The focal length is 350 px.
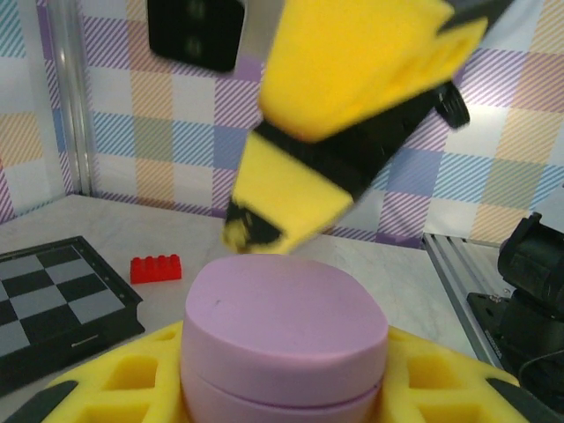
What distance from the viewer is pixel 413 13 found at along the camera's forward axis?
64 mm

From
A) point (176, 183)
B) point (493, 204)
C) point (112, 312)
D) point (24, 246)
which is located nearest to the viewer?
point (112, 312)

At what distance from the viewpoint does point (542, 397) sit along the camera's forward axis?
327 millimetres

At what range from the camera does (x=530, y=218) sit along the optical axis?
1.136 feet

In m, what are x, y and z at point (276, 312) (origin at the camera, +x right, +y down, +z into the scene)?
(0.000, 0.017, 0.060)

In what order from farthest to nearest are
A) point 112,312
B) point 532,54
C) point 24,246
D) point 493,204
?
point 493,204, point 532,54, point 24,246, point 112,312

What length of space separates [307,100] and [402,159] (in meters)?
0.63

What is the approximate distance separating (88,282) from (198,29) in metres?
0.32

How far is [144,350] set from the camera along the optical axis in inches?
2.77

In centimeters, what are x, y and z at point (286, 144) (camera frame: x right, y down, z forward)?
(0.5, -3.2, 16.0)

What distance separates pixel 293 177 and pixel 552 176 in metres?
0.67

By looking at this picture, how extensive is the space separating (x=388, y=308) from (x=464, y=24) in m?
0.42

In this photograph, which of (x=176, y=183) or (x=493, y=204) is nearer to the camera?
(x=493, y=204)

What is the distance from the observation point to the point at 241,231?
0.14 metres

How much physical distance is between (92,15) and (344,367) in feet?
2.64

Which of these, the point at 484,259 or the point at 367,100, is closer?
the point at 367,100

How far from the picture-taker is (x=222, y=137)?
0.69 metres

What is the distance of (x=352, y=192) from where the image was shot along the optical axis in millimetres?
156

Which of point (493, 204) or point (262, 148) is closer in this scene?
point (262, 148)

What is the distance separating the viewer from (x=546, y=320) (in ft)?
1.13

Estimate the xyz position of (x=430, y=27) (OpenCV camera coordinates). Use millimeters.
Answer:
(29, -34, 64)

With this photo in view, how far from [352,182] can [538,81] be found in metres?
0.61

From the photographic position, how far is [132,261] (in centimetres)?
45.3
